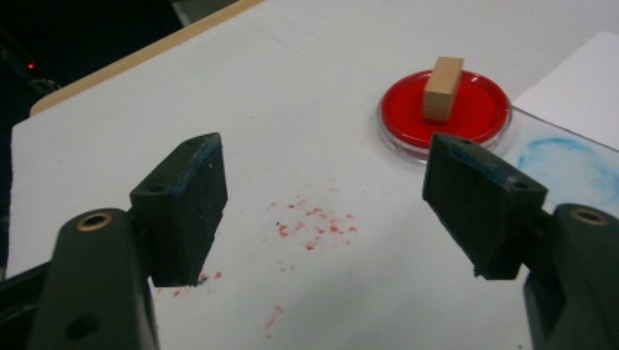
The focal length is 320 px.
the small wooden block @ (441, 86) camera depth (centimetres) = 17.7
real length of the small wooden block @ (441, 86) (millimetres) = 40
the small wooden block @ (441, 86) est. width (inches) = 0.7
